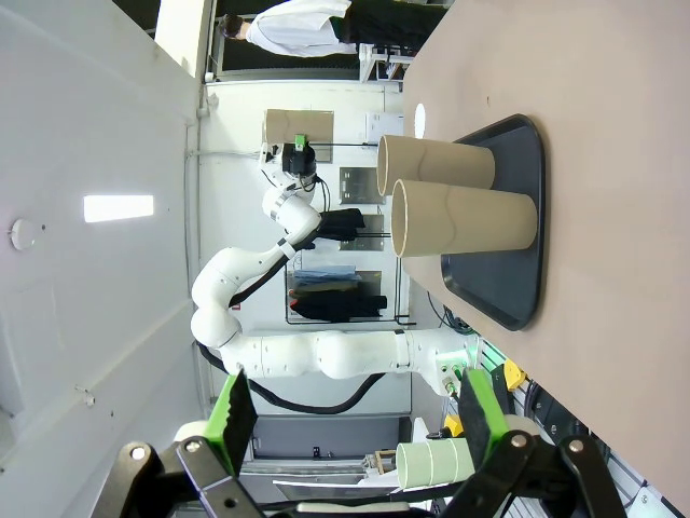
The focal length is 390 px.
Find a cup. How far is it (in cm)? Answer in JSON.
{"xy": [405, 159], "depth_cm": 48.8}
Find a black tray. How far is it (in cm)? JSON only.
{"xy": [499, 283], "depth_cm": 50.8}
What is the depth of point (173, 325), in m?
3.44
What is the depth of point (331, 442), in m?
4.70
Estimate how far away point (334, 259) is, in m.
4.20
